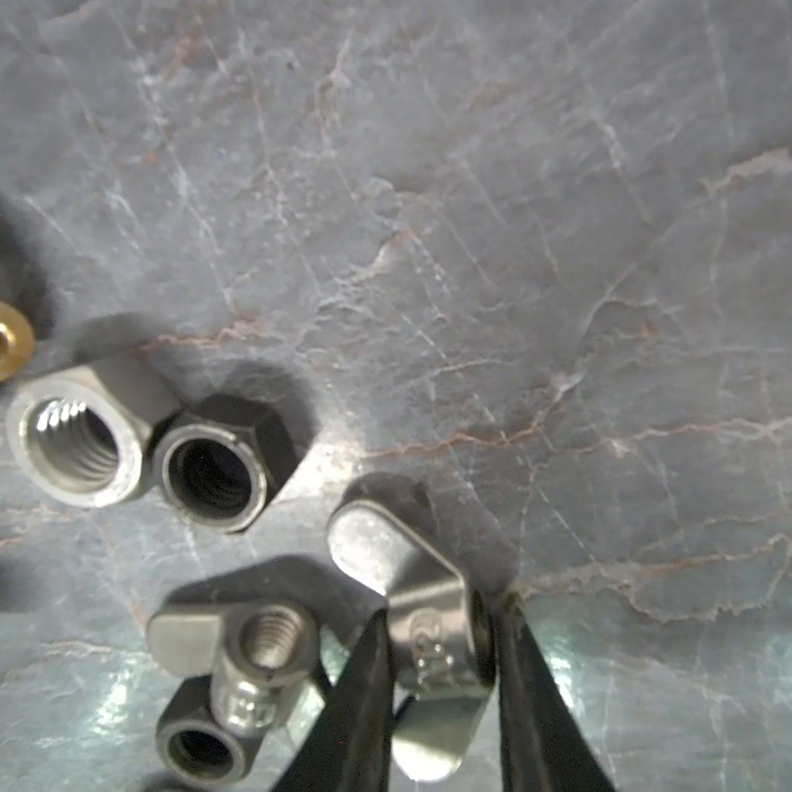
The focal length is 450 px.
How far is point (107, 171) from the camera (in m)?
0.075
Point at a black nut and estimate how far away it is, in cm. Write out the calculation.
Location: (245, 474)
Edges: (180, 515), (265, 405)
Size in pixels = sqrt((265 - 180)**2 + (515 - 405)**2) = 139 px
Actual size ~ 2.4 cm
Distance = focal length * actual size / size in pixels = 450 * 2.4 / 139 = 7.8 cm
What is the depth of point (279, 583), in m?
0.098
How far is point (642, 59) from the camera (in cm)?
6.6
